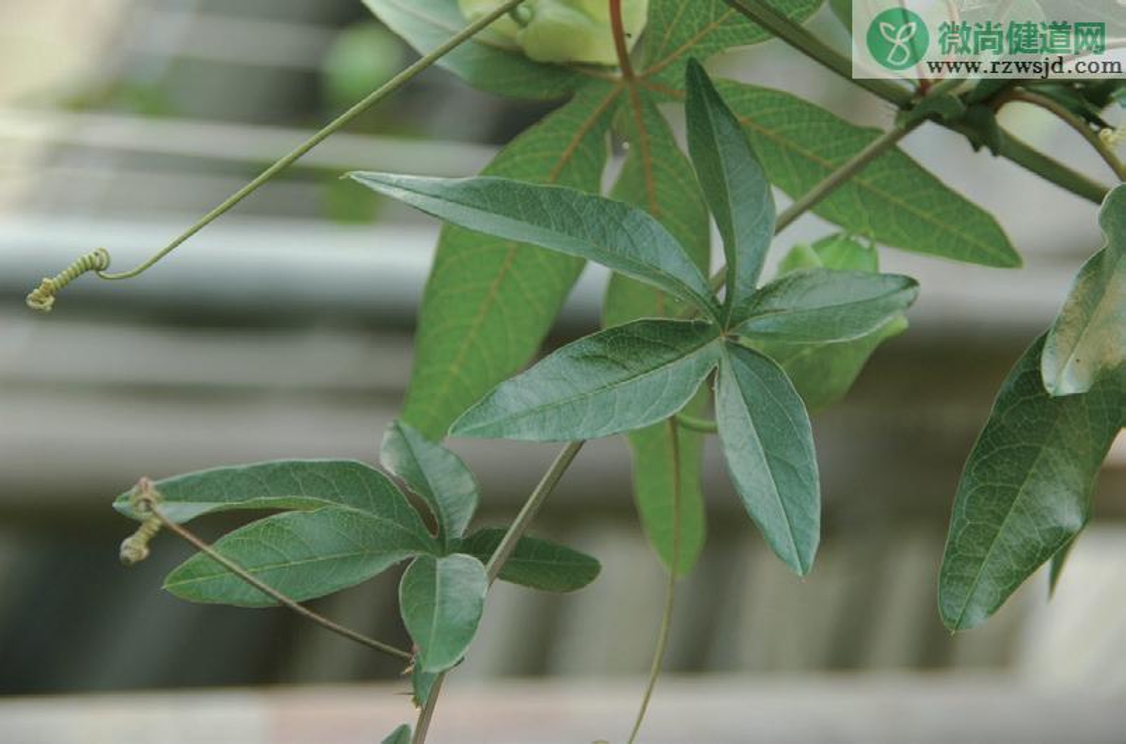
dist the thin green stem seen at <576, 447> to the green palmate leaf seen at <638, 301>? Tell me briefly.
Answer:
That's roughly 8.9 cm.
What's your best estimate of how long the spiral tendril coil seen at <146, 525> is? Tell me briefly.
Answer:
It's 1.1 cm long.
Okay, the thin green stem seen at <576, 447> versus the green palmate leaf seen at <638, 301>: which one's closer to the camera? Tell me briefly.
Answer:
The thin green stem.
